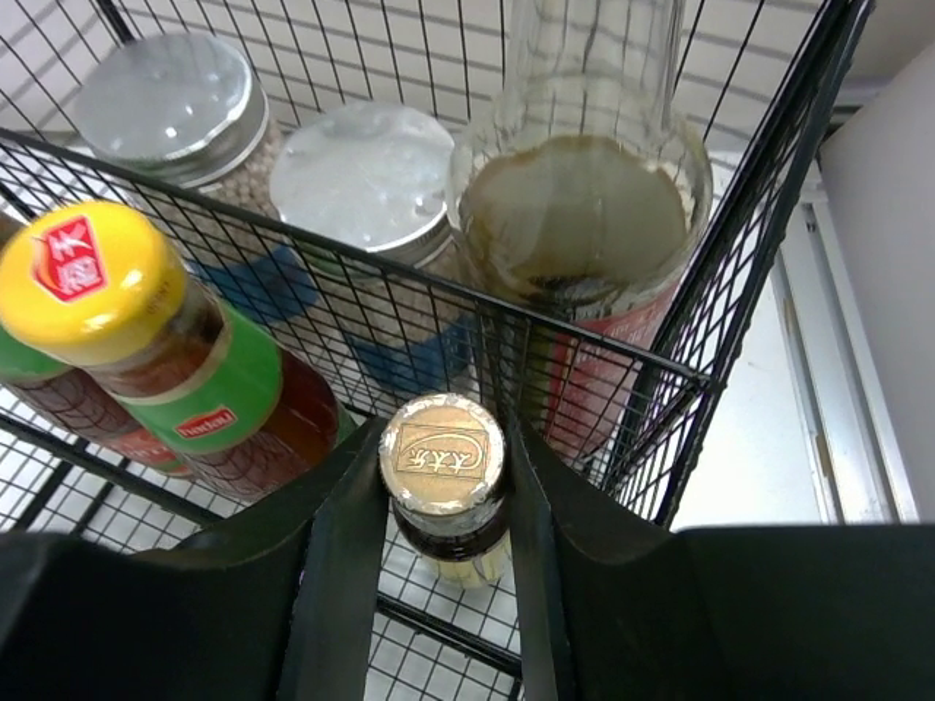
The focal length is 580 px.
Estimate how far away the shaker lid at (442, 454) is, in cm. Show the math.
Actual size ≈ 2.5 cm
Edge pixels: (380, 454), (503, 454)
Size in pixels = 503 − 380 = 123 px
Distance = focal length × actual size / size in pixels = 580 × 2.5 / 123 = 11.8 cm
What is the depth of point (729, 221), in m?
0.185
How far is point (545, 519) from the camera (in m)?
0.082
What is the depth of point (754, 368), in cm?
34.4
